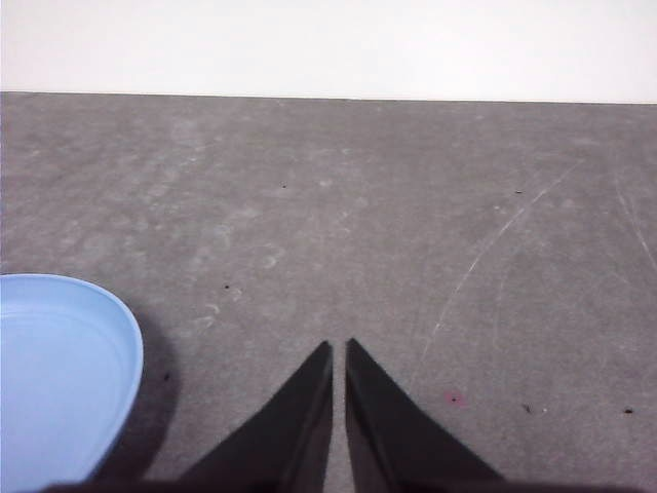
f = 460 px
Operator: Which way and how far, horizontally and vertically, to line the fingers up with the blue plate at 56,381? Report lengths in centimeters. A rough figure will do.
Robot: 16 centimetres left; 9 centimetres down
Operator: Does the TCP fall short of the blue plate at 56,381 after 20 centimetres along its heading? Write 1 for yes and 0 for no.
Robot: 0
